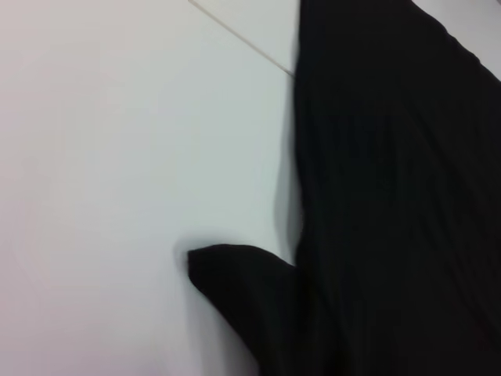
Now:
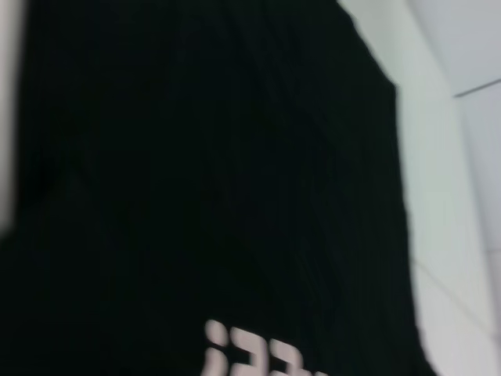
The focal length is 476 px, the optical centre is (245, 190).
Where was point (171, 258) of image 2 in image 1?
[434, 328]
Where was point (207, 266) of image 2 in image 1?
[459, 333]
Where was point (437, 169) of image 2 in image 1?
out of view
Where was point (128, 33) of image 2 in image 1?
[372, 159]
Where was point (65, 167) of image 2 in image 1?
[362, 265]
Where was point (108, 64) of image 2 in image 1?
[367, 186]
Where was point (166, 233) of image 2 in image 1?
[427, 308]
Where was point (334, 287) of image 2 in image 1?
out of view
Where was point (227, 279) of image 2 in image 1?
[474, 343]
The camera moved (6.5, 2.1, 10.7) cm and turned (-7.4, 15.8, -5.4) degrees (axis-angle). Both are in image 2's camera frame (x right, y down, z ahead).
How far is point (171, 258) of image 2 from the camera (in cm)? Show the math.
In image 1: (434, 328)
Lens distortion: small
Without the rotation = (434, 328) rotated by (7.4, -15.8, 5.4) degrees = (281, 266)
Disparity in x = 281 - 171 = 110 px
Pixels from centre = 281 - 245 = 36 px
Depth = (focal length × move right - pixels from centre × move ahead) / disparity = (476 × 6.5 - 36 × 10.7) / 110 = (3094 - 385.2) / 110 = 2708.8 / 110 = 24.6 cm
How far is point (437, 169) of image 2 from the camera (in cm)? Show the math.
In image 1: out of view, so can't triangulate
Depth by eye ≈ 80.2 cm
